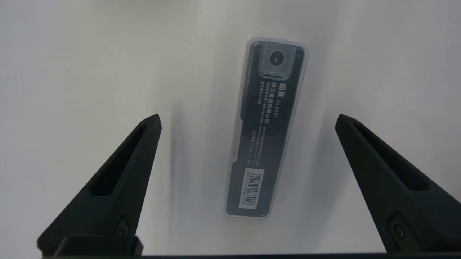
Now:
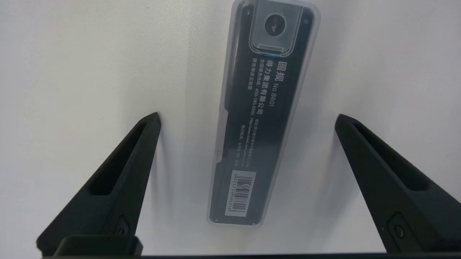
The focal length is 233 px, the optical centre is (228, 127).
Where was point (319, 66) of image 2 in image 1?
[311, 87]
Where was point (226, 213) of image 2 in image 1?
[239, 206]
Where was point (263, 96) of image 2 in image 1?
[269, 109]
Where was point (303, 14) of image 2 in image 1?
[297, 51]
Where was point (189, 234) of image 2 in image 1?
[207, 230]
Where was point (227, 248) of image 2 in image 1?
[239, 243]
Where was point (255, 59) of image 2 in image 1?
[262, 82]
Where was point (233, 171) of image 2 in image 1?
[246, 169]
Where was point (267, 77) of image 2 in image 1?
[272, 94]
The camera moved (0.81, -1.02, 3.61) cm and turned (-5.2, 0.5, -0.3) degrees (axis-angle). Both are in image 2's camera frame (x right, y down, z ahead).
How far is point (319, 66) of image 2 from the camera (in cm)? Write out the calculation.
Same point in image 1: (311, 87)
Lens distortion: small
Without the rotation = (311, 87) rotated by (5.2, -0.5, 0.3) degrees = (311, 65)
Parallax in x = 311 − 319 = -8 px, too small to triangulate
Depth ≈ 11.8 cm
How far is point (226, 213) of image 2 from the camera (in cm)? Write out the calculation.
Same point in image 1: (239, 206)
Lens distortion: small
Without the rotation = (239, 206) rotated by (5.2, -0.5, 0.3) degrees = (236, 183)
Parallax in y = 183 − 213 = -30 px
Pixels from centre = 183 − 127 = 56 px
Depth = (focal length × move down − pixels from centre × move ahead) / parallax = (233 × (-1.02) − 56 × 3.61) / (-30) = (-237.66 − 202.16) / (-30) = -439.82 / (-30) = 14.7 cm
